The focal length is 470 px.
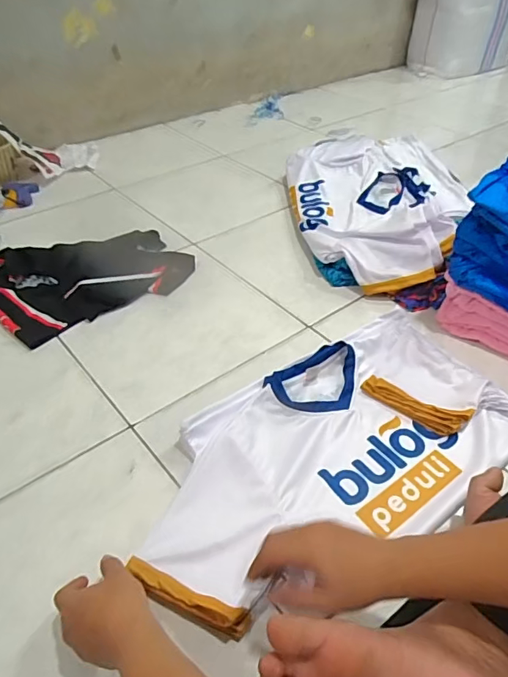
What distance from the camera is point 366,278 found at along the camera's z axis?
3.379ft

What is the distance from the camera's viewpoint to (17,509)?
2.096ft

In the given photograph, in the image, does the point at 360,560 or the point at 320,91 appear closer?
the point at 360,560

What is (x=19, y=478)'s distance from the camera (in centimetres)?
68.7

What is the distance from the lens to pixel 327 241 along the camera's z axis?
1.080 meters

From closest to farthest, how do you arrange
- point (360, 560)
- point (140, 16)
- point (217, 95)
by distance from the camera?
point (360, 560)
point (140, 16)
point (217, 95)

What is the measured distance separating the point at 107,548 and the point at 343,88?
7.577 feet

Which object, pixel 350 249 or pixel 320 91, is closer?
pixel 350 249

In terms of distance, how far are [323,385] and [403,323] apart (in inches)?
9.18

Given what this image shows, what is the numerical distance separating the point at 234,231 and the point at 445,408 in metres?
0.736

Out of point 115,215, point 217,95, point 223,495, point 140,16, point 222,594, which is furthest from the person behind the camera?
point 217,95

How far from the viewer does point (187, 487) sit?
639mm

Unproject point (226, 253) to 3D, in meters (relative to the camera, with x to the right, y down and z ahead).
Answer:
(-0.066, -0.203, 1.155)

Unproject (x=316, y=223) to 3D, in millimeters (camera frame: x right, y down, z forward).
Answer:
(154, -280, 1184)

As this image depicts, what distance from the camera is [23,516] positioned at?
2.059ft

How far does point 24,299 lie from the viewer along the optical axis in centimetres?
100.1

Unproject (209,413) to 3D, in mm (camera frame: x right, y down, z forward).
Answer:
(-69, 117, 726)

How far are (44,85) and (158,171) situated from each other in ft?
1.535

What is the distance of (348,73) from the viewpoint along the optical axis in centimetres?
239.1

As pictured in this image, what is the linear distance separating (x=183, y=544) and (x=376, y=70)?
8.425ft

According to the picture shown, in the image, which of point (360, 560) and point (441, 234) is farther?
point (441, 234)

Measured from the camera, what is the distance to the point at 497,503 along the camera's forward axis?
0.569m

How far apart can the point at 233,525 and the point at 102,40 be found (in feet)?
5.485
